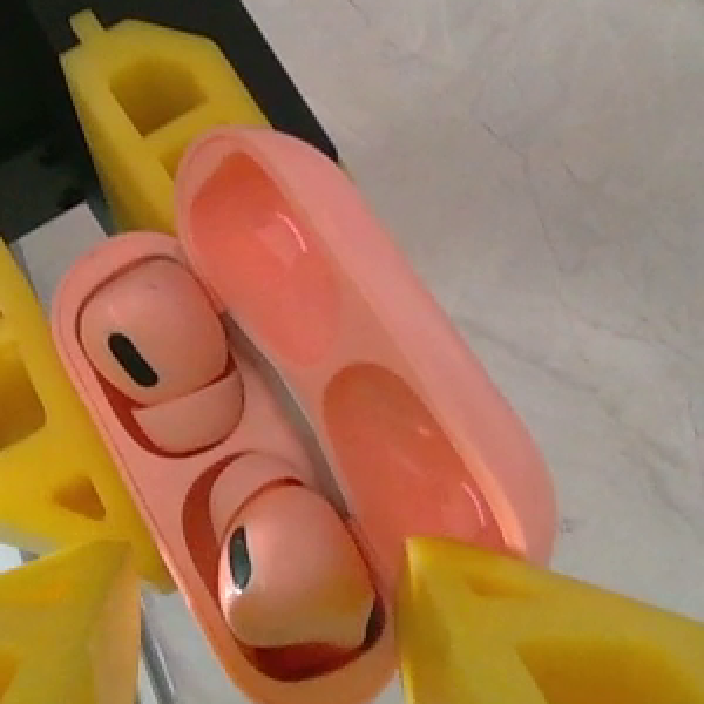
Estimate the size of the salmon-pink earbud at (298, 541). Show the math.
Physical size ≈ 1.6 cm
Edges: (298, 484), (298, 644)
Apparent size = 644 - 484 = 160 px
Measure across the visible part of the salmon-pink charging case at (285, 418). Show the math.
Physical size ≈ 4.0 cm
Edges: (146, 517), (439, 310)
Apparent size = √((439 - 146)² + (517 - 310)²) = 359 px
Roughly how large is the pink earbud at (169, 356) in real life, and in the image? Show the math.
Physical size ≈ 2.1 cm
Edges: (113, 281), (227, 433)
Apparent size = √((227 - 113)² + (433 - 281)²) = 190 px
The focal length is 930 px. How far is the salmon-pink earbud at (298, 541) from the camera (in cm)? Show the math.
Distance = focal length × physical size / apparent size = 930 × 1.6 / 160 = 9.3 cm
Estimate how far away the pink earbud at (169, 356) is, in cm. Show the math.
Distance = focal length × physical size / apparent size = 930 × 2.1 / 190 = 10.3 cm
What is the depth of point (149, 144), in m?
0.12
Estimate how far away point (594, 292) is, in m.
0.38
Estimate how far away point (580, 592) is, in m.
0.08
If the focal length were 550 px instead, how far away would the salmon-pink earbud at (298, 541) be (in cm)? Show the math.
Distance = focal length × physical size / apparent size = 550 × 1.6 / 160 = 5.5 cm
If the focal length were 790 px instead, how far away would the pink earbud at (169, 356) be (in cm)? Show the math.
Distance = focal length × physical size / apparent size = 790 × 2.1 / 190 = 8.7 cm
